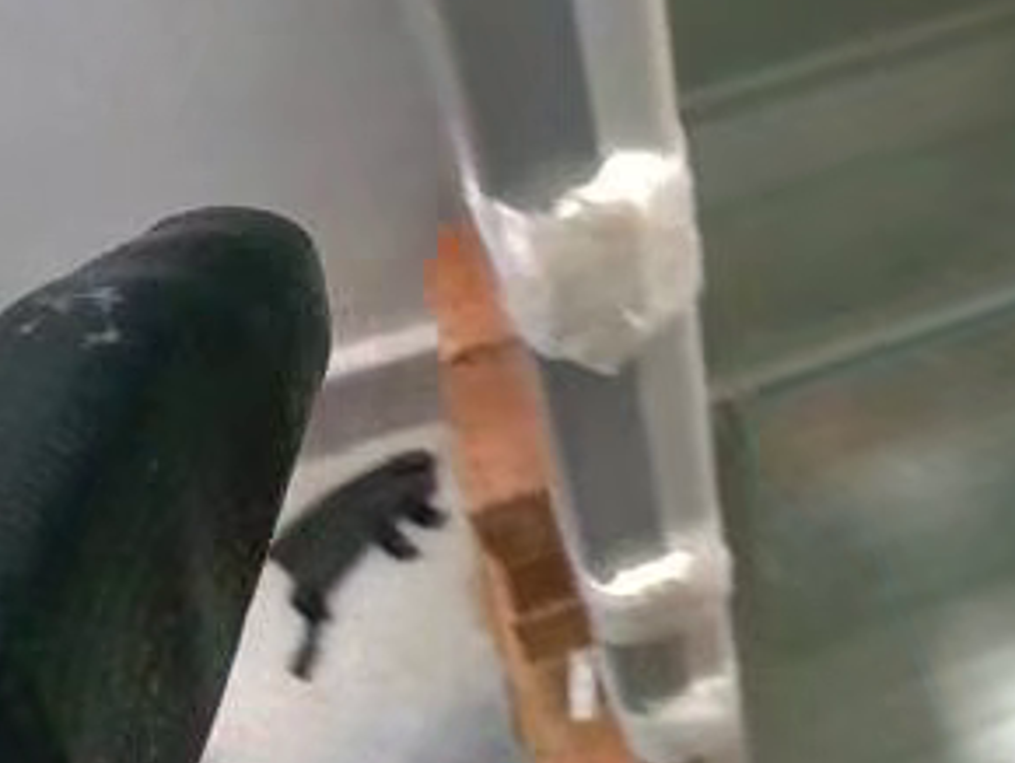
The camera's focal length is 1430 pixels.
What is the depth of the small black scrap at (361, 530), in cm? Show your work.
Actual size ≈ 12.6 cm
Opposite edges: (294, 607), (428, 455)
Size in the image = √((428 - 294)² + (607 - 455)²) = 203 px
Depth = focal length × actual size / size in the image = 1430 × 12.6 / 203 = 88.8 cm
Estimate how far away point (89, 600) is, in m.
0.064
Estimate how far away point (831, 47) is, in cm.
54.4
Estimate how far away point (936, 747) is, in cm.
57.4
